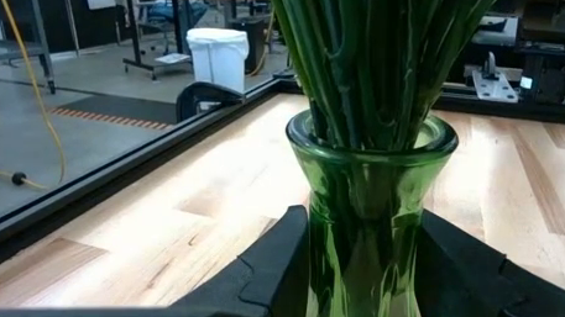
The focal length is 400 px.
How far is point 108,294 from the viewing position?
0.196 metres

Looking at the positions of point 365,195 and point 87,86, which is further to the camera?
point 87,86

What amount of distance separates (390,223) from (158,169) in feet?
0.821

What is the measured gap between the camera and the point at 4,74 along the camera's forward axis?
3.470 meters

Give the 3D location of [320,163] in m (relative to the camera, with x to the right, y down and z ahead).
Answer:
(0.008, 0.001, 0.081)

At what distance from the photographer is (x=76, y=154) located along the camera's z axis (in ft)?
7.310

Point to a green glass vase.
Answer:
(367, 237)

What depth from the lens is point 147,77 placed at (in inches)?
137.39

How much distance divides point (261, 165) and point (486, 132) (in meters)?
0.217

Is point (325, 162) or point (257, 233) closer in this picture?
point (325, 162)

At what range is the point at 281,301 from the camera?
0.208 feet

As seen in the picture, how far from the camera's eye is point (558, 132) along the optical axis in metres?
0.359

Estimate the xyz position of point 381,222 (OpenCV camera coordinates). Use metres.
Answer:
(0.021, 0.013, 0.082)

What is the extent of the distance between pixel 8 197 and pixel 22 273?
1.992 metres

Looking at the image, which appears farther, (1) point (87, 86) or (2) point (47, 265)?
(1) point (87, 86)

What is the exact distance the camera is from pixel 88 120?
104.15 inches

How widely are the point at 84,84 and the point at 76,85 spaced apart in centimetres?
6.1

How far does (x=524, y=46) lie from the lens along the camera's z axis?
47.5cm
